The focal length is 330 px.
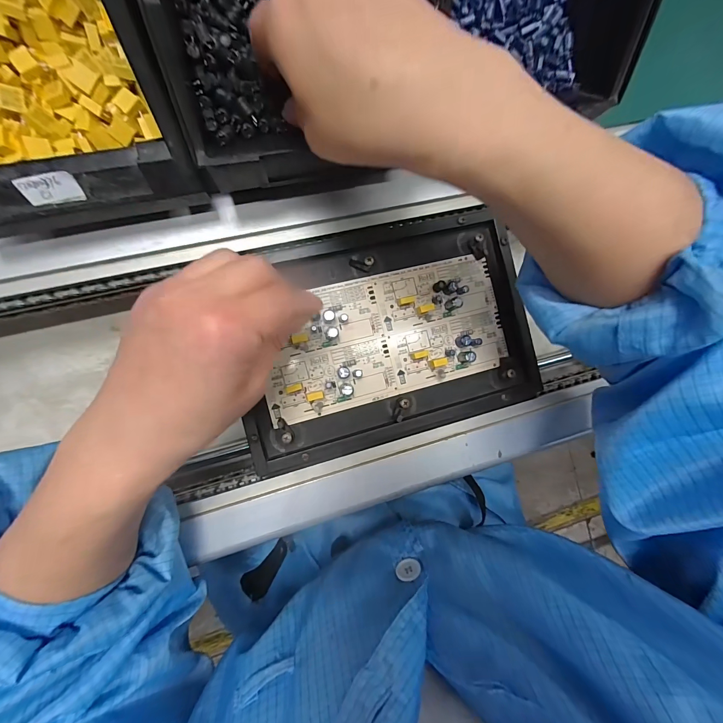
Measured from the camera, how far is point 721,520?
15.8 centimetres

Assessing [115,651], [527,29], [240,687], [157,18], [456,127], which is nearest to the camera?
[456,127]

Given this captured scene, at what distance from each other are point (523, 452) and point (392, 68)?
0.960 ft

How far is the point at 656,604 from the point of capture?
190 millimetres

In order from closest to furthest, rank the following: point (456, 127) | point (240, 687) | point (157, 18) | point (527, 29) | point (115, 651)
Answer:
1. point (456, 127)
2. point (157, 18)
3. point (115, 651)
4. point (240, 687)
5. point (527, 29)

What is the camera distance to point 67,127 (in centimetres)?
20.3

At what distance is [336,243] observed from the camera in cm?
27.8

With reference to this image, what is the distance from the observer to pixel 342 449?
26.8 cm

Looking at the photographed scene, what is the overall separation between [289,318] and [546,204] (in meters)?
0.129

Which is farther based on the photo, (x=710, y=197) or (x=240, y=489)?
(x=240, y=489)

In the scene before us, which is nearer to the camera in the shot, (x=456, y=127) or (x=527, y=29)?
(x=456, y=127)

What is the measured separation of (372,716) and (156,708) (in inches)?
6.35

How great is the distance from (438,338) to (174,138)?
23.2 cm

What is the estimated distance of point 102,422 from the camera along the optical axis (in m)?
0.150

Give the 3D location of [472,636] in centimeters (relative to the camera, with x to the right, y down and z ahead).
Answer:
(6.9, 17.2, 20.4)

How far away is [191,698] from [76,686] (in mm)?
86

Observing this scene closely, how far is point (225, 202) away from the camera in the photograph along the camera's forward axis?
254 millimetres

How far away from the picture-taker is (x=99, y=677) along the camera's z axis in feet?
0.575

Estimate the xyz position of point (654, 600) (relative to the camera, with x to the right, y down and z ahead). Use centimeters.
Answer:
(17.3, 14.1, 19.2)

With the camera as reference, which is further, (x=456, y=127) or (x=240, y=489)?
(x=240, y=489)

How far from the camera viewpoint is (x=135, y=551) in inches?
8.12

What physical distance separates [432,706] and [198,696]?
159mm

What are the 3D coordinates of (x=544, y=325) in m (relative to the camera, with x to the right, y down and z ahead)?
(0.108, -0.021, 0.192)
